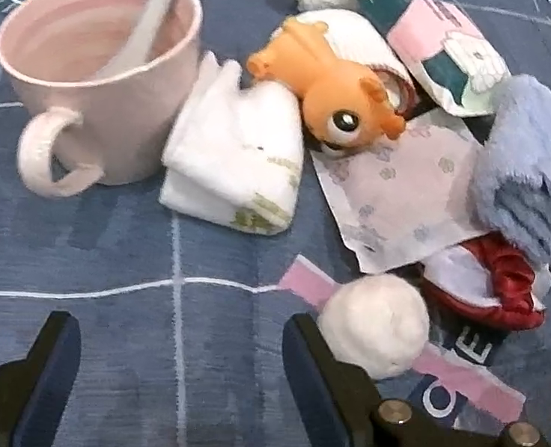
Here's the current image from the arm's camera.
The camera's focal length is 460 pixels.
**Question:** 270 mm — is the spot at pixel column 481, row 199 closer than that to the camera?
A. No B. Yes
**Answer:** B

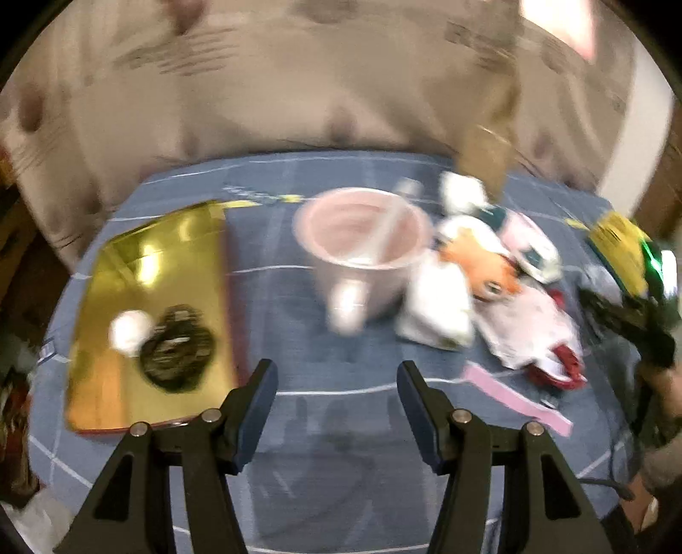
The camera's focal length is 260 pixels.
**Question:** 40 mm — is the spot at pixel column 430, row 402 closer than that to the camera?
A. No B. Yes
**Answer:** A

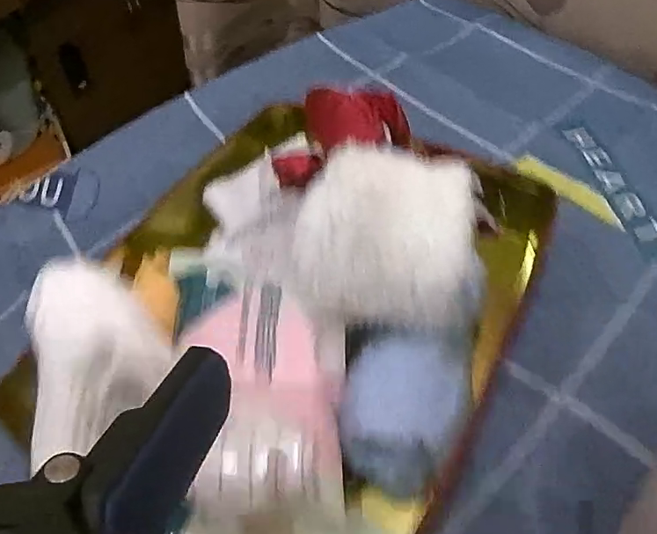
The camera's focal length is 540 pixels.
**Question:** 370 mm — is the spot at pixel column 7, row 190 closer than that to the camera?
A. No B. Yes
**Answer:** A

